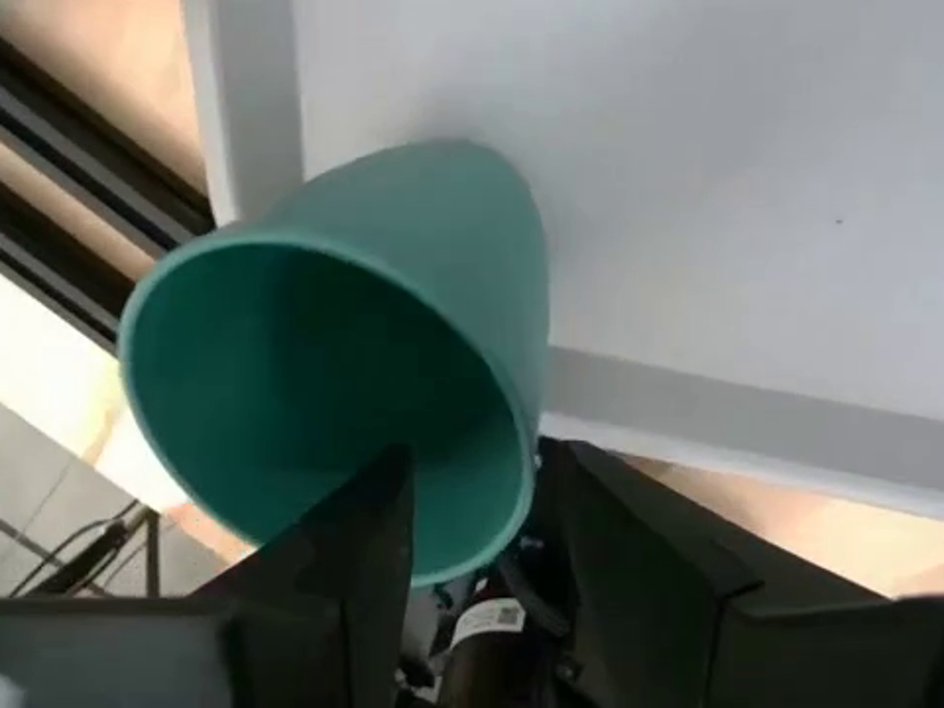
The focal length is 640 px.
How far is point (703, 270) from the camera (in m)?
0.183
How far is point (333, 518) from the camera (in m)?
0.076
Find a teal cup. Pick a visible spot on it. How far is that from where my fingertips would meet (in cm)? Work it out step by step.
Where the fingertips would meet: at (483, 472), depth ~ 11.0 cm
Teal cup: at (333, 331), depth ~ 17.0 cm
Ahead = object depth - fingertip depth = 17.0 - 11.0 = 6.0 cm
Right of the fingertips ~ -3.4 cm
Down from the fingertips ~ -2.7 cm
Straight-line distance = sqrt(ahead**2 + right**2 + down**2) = sqrt(6.0**2 + (-3.4)**2 + (-2.7)**2) = 7.4 cm
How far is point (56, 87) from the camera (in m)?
0.208
